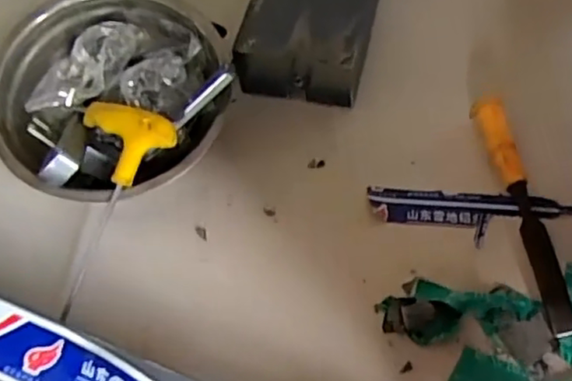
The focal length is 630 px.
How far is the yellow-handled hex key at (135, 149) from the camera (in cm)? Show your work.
Endpoints: (180, 126), (60, 319)
True span ≈ 17.1 cm
Span in pixels = √((180 − 60)² + (319 − 126)²) = 227 px
Depth = focal length × true span / span in pixels = 630 × 17.1 / 227 = 47.5 cm
